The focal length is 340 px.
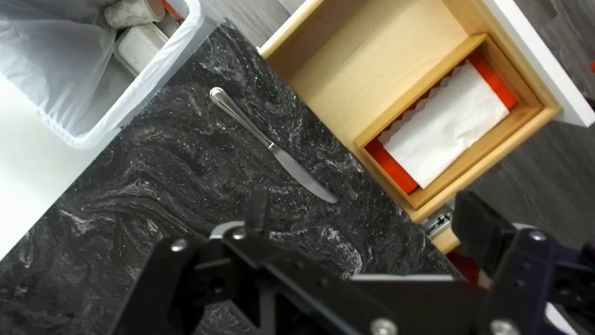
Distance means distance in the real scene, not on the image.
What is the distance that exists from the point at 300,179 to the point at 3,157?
0.804m

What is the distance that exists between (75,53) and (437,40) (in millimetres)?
741

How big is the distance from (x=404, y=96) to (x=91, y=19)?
814 millimetres

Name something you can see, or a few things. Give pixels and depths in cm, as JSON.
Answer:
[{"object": "dark countertop", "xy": [139, 190], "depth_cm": 49.9}, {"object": "silvery butter knife", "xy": [295, 167], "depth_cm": 48.0}, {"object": "lined bin", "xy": [158, 75], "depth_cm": 62.7}, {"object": "open drawer", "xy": [372, 64], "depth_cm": 59.0}]

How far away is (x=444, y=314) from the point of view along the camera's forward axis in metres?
0.084

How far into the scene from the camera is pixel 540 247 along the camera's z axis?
0.359 ft

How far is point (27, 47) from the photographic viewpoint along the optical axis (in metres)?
0.663

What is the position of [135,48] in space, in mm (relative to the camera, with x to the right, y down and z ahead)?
(-468, -345, 978)

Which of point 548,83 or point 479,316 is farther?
point 548,83

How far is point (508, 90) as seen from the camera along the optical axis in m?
0.576

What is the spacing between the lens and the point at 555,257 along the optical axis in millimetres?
105

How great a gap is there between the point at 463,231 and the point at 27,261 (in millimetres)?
642

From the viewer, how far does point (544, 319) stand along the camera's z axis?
0.073 metres

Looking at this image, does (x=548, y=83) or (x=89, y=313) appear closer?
(x=548, y=83)

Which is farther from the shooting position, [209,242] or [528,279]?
[209,242]

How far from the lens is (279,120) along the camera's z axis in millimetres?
466

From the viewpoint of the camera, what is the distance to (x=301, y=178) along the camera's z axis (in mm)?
484

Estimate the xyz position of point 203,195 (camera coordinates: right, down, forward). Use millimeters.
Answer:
(-139, 39, 498)
